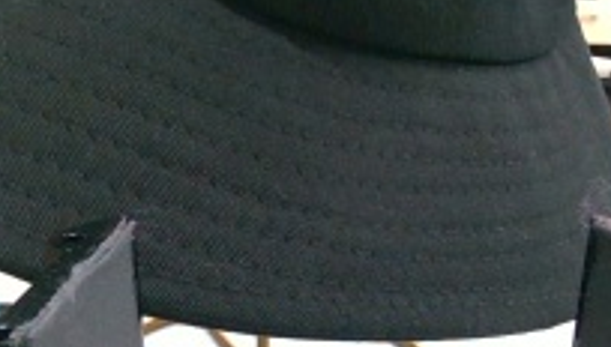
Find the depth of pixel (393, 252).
14.5 centimeters

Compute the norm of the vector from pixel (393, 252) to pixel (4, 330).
9.4 centimeters

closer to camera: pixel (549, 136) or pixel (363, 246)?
pixel (363, 246)

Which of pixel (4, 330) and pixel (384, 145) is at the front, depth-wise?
pixel (4, 330)

